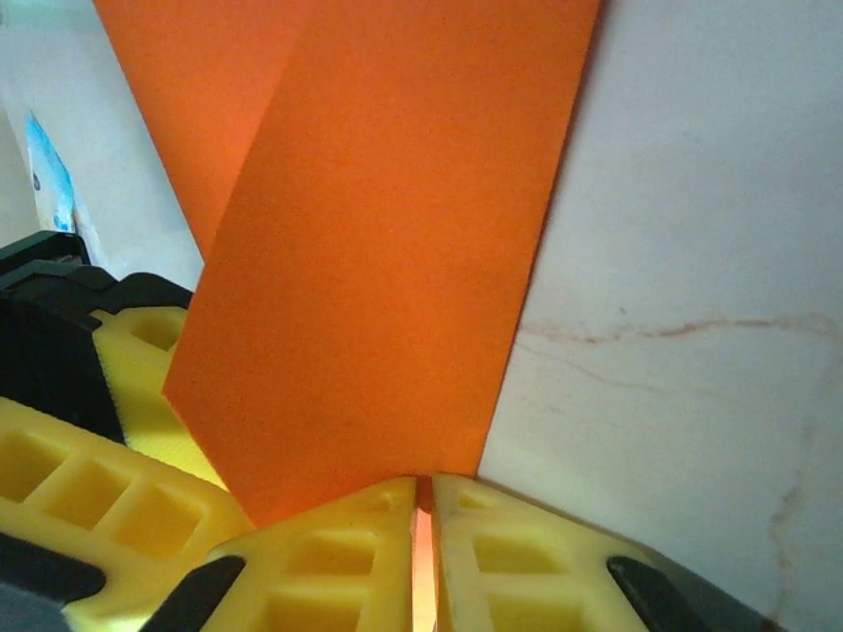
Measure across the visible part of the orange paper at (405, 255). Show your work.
Real size ≈ 4.1 cm
Endpoints: (226, 209), (524, 287)
Size in the image = √((524 - 226)² + (287 - 209)²) = 308 px
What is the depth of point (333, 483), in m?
0.087
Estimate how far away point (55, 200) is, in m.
0.362
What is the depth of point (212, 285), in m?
0.074
